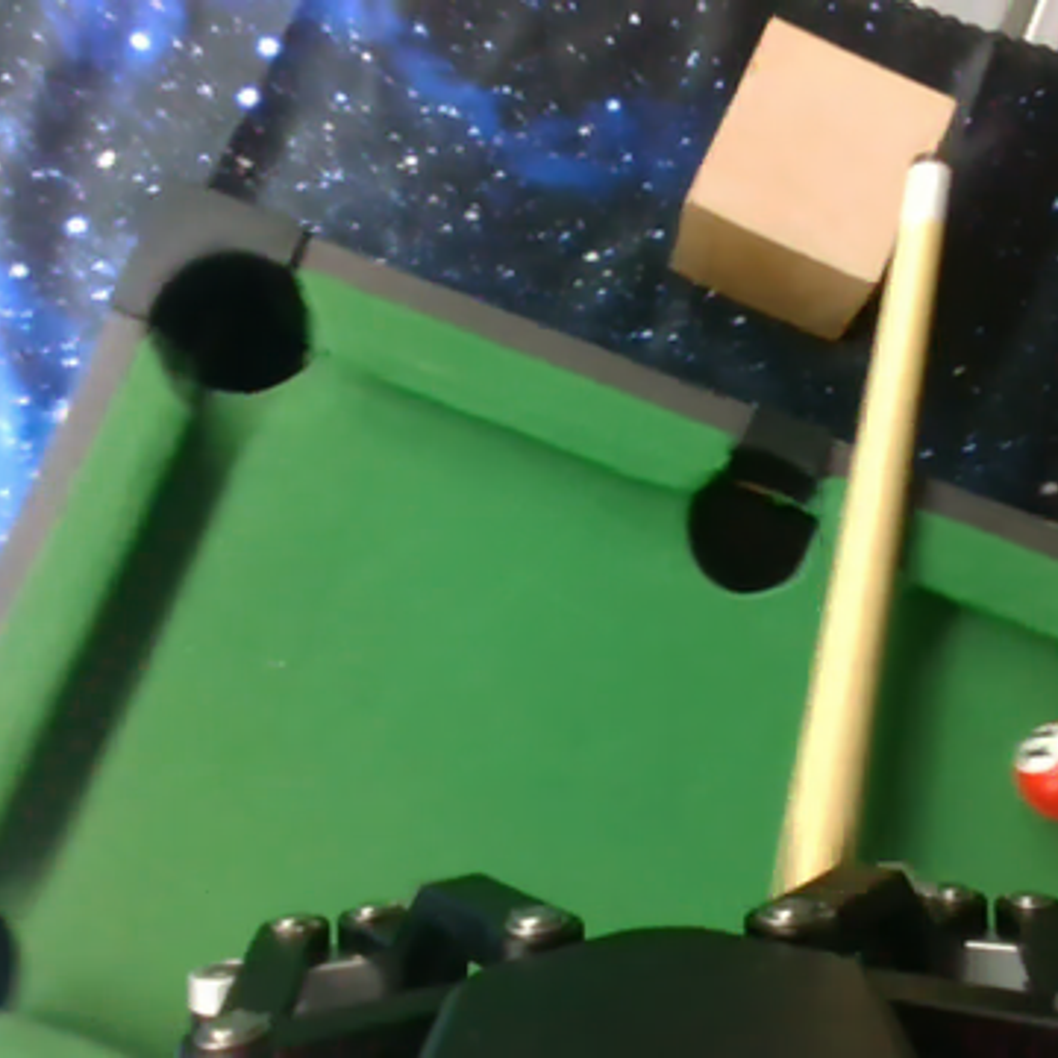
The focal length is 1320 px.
Q1. Someone directly in front of the camera, looking back at it, wants to face the cue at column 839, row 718. Should they turn right or left?
A. right
B. left
A1. B

Q2. Moving sideways, through which edge could the cue leave the frame only after the longer trip: right or left?
A. left
B. right
A2. A

